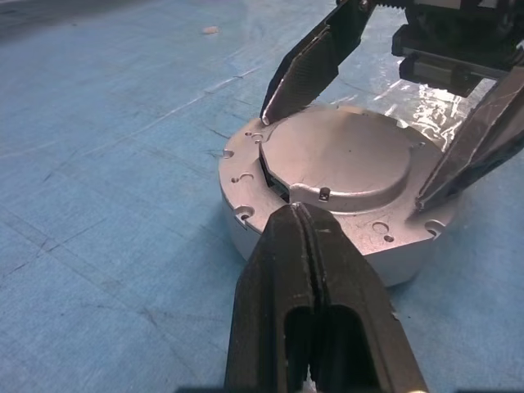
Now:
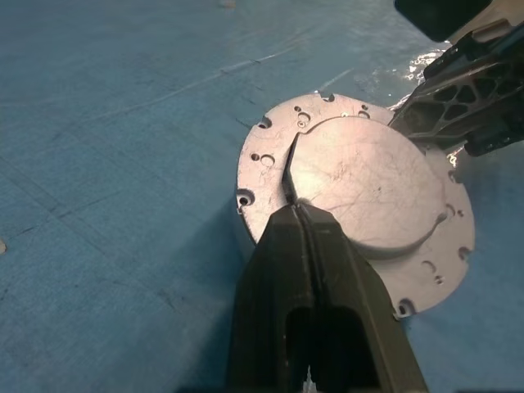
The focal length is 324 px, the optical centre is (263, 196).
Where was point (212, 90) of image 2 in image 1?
[195, 111]
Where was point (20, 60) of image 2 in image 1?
[19, 115]
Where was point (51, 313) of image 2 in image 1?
[38, 343]
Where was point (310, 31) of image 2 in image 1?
[292, 39]
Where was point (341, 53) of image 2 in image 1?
hidden
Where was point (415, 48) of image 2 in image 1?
hidden
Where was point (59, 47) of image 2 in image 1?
[53, 98]
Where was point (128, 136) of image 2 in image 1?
[115, 166]
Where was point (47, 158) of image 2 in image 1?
[39, 198]
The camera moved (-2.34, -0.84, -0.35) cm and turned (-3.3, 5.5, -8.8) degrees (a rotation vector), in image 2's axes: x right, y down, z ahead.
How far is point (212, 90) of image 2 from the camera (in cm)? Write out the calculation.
Match in image 1: (195, 111)
Lens distortion: small
With the camera's turn undone = (195, 111) rotated by (3.3, -5.5, 8.8) degrees = (176, 76)
Shift in x = 176 - 212 = -36 px
Pixels from centre = 176 - 263 = -87 px
Depth = (focal length * move right - pixels from centre * move ahead) / shift = (324 * (-2.34) - (-87) * (-0.35)) / (-36) = (-758.16 - 30.45) / (-36) = -788.61 / (-36) = 21.9 cm
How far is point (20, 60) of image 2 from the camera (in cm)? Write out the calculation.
Match in image 1: (19, 115)
Lens distortion: small
With the camera's turn undone = (19, 115) rotated by (3.3, -5.5, 8.8) degrees = (-21, 44)
Shift in x = -21 - 20 = -41 px
Pixels from centre = -21 - 263 = -284 px
Depth = (focal length * move right - pixels from centre * move ahead) / shift = (324 * (-2.34) - (-284) * (-0.35)) / (-41) = (-758.16 - 99.4) / (-41) = -857.56 / (-41) = 20.9 cm
